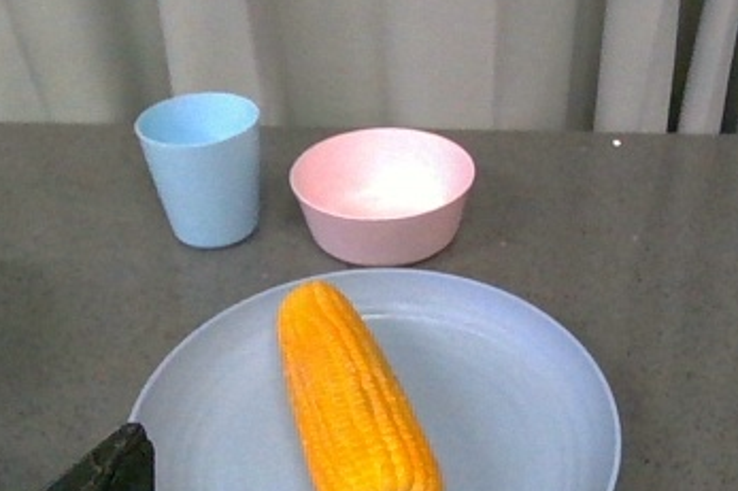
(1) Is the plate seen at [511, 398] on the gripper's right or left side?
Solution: From what I can see, right.
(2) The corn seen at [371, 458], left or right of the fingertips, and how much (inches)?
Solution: Probably 1.3 in to the left.
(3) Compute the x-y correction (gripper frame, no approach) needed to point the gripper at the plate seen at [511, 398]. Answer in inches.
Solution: You'd move 1.3 in to the right and 8.3 in down.
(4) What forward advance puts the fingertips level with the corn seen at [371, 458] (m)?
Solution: Something like 0.183 m.
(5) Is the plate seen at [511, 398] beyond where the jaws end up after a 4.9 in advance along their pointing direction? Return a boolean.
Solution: true
